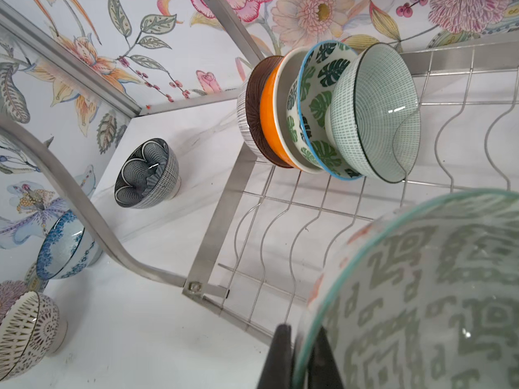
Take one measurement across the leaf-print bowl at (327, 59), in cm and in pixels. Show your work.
Real size ≈ 10.6 cm
Opposite edges: (319, 43), (324, 169)
Size in the image = √((324 − 319)² + (169 − 43)²) = 126 px
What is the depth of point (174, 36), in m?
0.486
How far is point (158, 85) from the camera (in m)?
0.614
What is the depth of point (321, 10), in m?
0.384
